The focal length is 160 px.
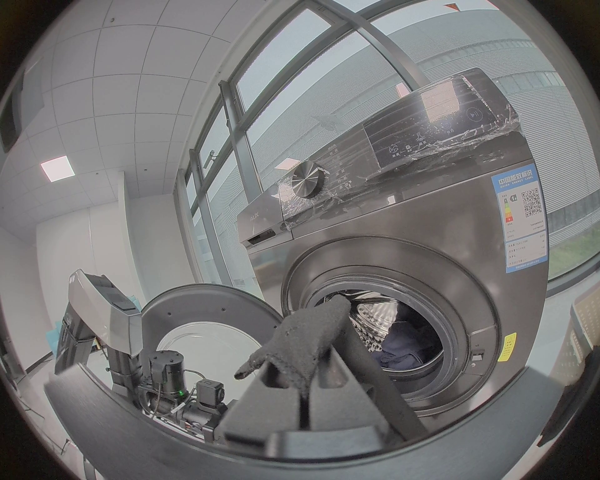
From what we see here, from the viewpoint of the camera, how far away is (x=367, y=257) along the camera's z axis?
233 millimetres

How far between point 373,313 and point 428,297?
0.427m

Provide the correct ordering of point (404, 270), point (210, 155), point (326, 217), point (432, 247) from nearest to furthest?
point (432, 247), point (404, 270), point (326, 217), point (210, 155)

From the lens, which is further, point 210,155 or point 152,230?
point 152,230

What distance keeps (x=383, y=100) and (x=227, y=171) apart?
1.925m

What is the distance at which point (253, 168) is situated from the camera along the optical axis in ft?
5.010

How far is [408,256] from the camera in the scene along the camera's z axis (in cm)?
19.0

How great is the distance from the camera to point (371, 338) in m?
0.517

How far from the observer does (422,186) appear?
0.153m

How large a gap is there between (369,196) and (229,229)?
2278 millimetres

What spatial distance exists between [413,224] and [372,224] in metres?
0.053

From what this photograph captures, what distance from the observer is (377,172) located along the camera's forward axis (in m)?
0.179

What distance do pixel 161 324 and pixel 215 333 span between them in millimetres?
131

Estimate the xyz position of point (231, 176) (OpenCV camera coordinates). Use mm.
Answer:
(-873, -798, 1884)

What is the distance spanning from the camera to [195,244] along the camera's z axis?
111.75 inches

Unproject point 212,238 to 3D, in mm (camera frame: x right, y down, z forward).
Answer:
(-1485, -4, 2527)

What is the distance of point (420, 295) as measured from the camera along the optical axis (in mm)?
186

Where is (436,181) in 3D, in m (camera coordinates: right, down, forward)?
(0.151, -0.064, 0.141)

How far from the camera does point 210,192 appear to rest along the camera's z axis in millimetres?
2478

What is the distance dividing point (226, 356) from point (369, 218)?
0.394 m

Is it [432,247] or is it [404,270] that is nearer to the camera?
[432,247]

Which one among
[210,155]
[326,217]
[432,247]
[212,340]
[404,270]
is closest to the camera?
[432,247]

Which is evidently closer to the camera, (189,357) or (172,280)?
(189,357)
